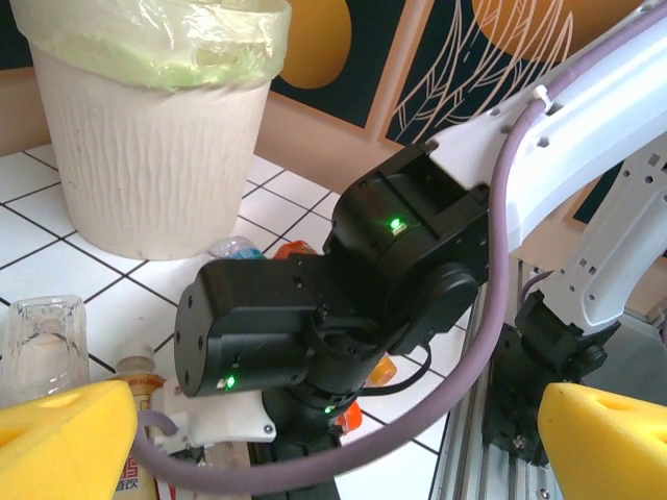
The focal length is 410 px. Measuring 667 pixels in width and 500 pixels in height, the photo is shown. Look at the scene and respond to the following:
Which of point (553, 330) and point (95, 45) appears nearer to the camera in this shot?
point (95, 45)

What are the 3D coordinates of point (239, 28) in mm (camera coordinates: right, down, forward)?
(-83, -200, 366)

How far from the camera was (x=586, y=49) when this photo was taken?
21.4 cm

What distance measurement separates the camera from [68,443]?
0.234 feet

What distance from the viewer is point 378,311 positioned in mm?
205

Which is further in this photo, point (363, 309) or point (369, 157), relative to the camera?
point (369, 157)

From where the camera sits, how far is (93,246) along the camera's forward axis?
0.505 meters

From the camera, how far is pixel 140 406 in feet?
0.999

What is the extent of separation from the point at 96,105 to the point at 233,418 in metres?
0.311

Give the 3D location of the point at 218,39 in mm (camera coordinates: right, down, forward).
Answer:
(-99, -186, 357)

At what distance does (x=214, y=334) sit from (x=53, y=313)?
33.0 cm

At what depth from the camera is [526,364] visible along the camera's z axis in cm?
46.4

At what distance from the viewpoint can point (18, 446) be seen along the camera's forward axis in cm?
6.3

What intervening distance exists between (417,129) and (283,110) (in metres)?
0.265

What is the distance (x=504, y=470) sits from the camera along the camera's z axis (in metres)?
0.417

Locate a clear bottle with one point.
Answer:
(42,344)

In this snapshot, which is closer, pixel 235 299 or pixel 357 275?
pixel 235 299

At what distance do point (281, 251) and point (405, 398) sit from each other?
223mm
